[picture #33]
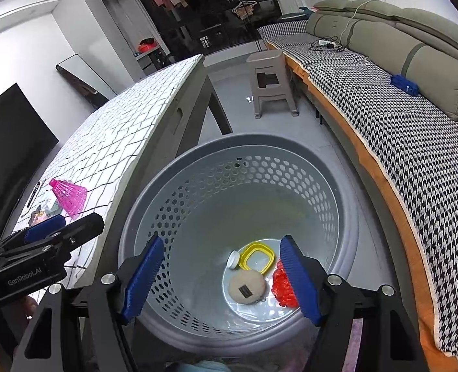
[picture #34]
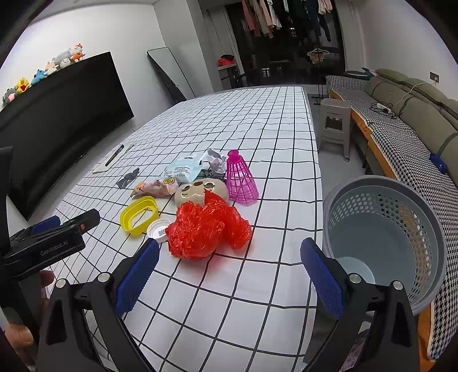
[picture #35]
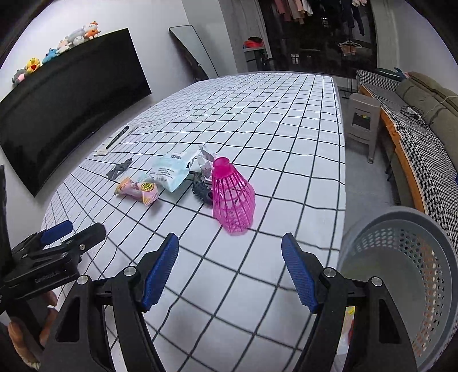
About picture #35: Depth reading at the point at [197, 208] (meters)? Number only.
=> 0.219
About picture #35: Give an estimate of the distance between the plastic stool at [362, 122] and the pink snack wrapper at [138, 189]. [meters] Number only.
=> 1.617
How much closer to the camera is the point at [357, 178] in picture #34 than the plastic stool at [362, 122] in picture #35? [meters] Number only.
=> 0.810
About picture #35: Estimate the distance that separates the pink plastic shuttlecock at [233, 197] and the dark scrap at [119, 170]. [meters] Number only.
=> 0.305
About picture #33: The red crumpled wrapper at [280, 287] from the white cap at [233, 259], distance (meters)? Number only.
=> 0.130
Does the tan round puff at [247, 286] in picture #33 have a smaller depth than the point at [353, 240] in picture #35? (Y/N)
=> N
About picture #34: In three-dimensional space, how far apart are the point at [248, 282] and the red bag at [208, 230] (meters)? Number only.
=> 0.069
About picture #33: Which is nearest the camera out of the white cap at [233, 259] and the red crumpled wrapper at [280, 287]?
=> red crumpled wrapper
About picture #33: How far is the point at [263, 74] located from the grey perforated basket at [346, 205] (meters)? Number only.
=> 1.540
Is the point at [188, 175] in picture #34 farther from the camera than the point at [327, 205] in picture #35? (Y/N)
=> Y
